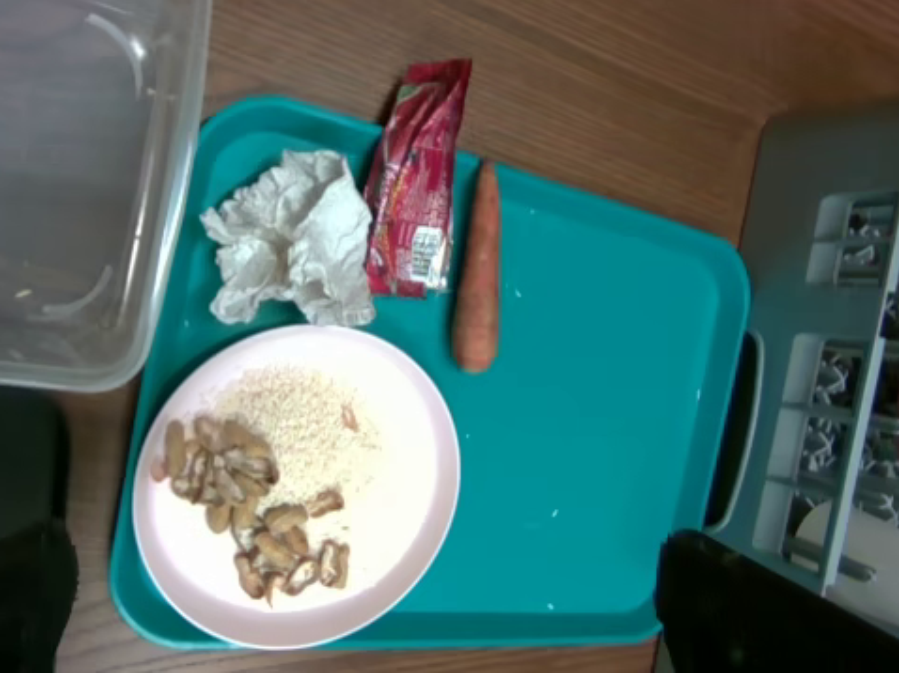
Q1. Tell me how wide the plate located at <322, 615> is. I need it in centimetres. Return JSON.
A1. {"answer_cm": 18.6}

